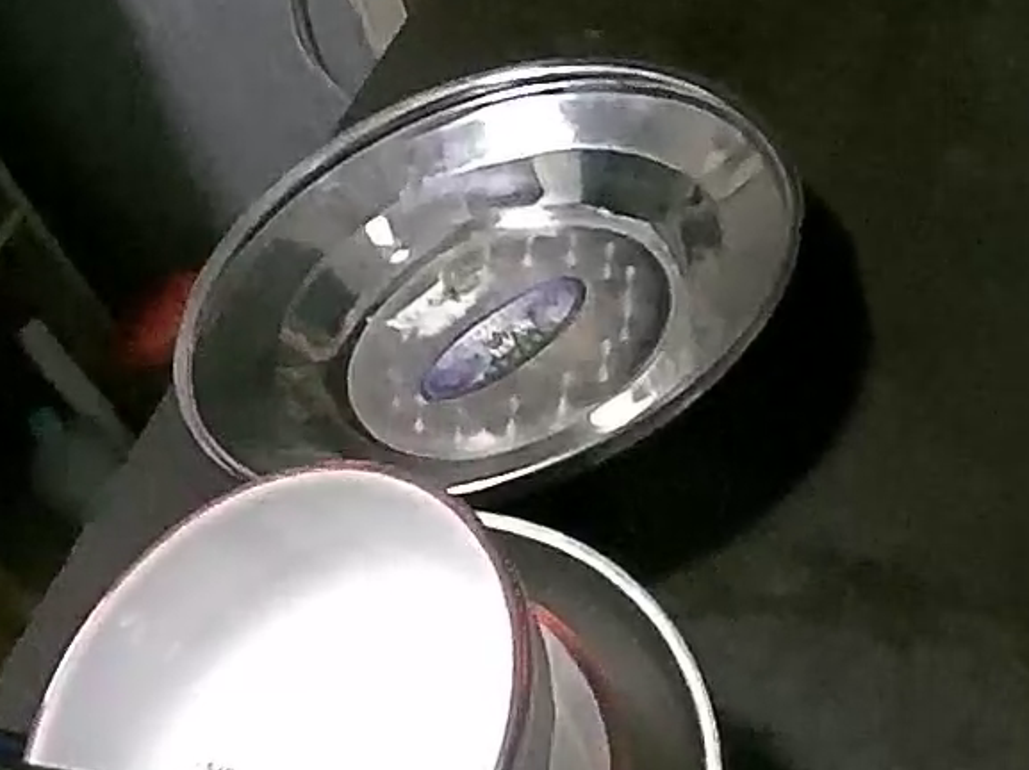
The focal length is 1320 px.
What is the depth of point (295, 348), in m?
0.348
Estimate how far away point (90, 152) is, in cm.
135.2
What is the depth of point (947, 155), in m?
0.329
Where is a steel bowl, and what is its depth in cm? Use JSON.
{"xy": [505, 277], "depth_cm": 34.5}
